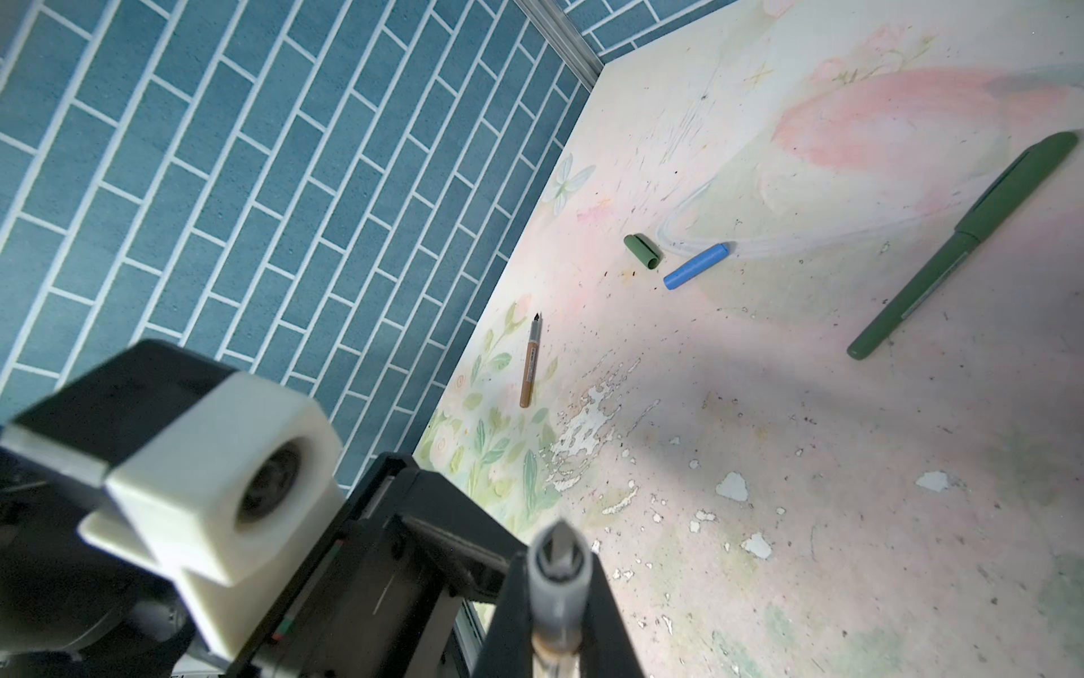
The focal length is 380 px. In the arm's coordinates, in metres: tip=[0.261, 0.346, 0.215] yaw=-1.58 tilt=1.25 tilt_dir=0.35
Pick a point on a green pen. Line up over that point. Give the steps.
Green pen: pixel (961, 241)
Going straight down, the gripper lands at: (547, 573)
Gap right in the picture ≈ 0.139 m
Gap up in the picture ≈ 0.155 m
Picture right, in the arm's axes = (cos(yaw), sin(yaw)) = (cos(-1.58), sin(-1.58)) = (-0.009, -1.000)
Picture up, in the arm's axes = (-sin(yaw), cos(yaw)) = (1.000, -0.009)
Move = gap right · picture right + gap up · picture up = 0.139 · (-0.009, -1.000) + 0.155 · (1.000, -0.009) = (0.154, -0.140) m
Target = tip + move = (0.261, 0.346) + (0.154, -0.140) = (0.415, 0.206) m
Length of the move = √(0.154² + (-0.140)²) = 0.208 m
Lined up already (within 0.02 m)? 0.208 ≥ 0.02, so no
